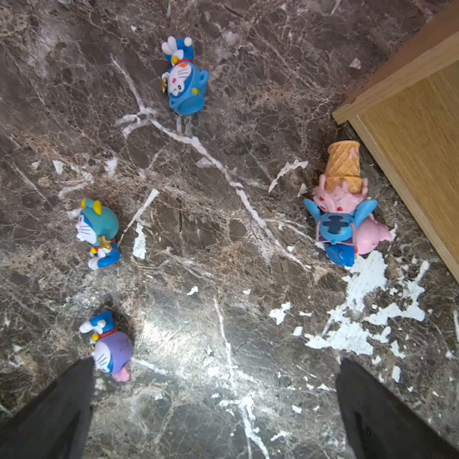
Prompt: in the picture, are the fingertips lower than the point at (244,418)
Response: no

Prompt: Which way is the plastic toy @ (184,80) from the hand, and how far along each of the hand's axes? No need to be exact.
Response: left by 22 millimetres; up by 93 millimetres; forward by 144 millimetres

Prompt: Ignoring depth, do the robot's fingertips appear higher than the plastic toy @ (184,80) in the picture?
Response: no

